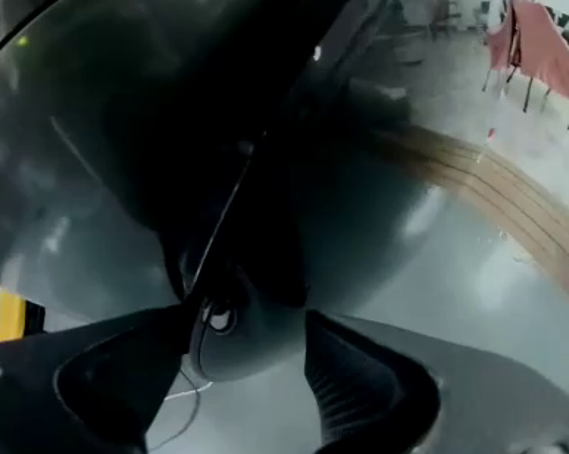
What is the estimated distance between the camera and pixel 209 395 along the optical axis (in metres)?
0.549

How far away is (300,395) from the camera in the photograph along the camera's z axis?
21.18 inches

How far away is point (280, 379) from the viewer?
0.566m

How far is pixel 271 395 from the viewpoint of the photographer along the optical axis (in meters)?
0.546

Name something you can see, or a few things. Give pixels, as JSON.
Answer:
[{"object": "rounded grey lug", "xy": [243, 341]}]

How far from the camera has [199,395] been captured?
549 mm

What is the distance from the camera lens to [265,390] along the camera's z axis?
0.554 metres

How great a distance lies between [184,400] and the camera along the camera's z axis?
542 millimetres

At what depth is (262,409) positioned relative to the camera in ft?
1.732
